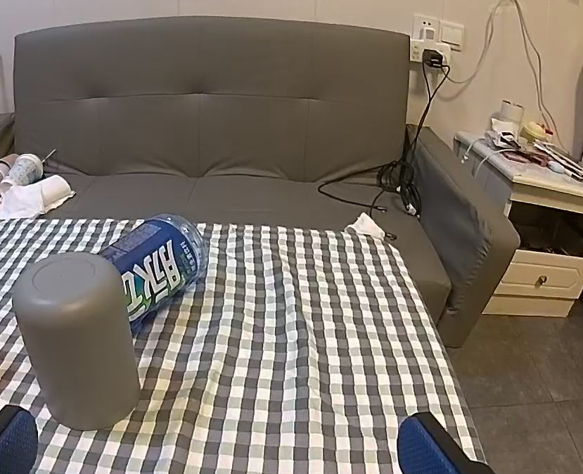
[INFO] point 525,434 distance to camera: 846 mm
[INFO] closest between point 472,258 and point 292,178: Point 472,258
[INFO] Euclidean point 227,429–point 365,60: 1091 mm
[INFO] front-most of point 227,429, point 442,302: Point 227,429
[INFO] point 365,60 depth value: 1125 mm
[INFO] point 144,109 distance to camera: 1122 mm
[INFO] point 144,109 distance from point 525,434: 1289 mm
